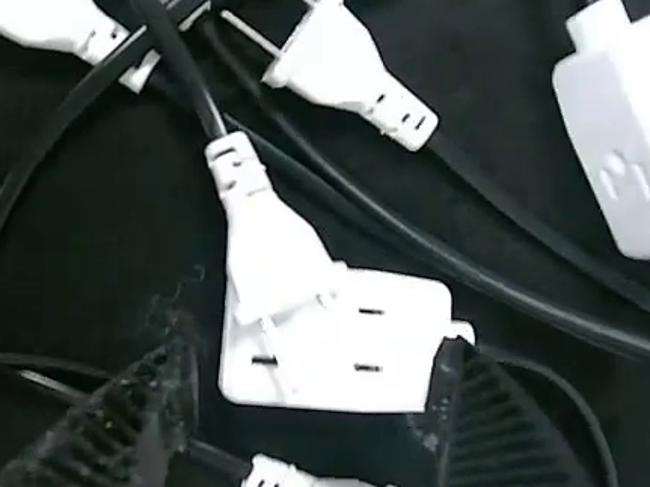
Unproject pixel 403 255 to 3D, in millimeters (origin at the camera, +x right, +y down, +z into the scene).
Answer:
(18, 3, 164)

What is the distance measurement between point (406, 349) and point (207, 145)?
63mm

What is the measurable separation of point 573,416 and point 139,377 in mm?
112

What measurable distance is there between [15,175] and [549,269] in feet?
0.41

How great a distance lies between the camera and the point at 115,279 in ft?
0.51

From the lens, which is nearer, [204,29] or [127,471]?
[127,471]

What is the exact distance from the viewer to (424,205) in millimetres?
164

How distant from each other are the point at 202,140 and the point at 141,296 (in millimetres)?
39

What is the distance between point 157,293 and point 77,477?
7.0 cm

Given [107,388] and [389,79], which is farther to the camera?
[389,79]

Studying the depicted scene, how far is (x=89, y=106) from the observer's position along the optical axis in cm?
15.0

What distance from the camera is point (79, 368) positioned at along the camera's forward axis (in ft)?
0.49

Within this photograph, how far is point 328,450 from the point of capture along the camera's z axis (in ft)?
0.55

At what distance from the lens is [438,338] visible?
0.491 ft

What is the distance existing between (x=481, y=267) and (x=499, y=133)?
3.1cm

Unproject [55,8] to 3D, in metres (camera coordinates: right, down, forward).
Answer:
(-0.055, -0.048, 0.138)

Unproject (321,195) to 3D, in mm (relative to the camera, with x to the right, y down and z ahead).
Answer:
(-1, -11, 159)

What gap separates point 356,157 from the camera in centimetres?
16.0

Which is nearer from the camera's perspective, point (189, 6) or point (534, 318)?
point (189, 6)

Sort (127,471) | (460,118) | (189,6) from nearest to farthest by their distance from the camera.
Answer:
(127,471) < (189,6) < (460,118)

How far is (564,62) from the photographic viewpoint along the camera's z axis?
0.16 meters

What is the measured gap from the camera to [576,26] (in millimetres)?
152

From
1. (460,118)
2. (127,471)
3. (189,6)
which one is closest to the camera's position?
(127,471)
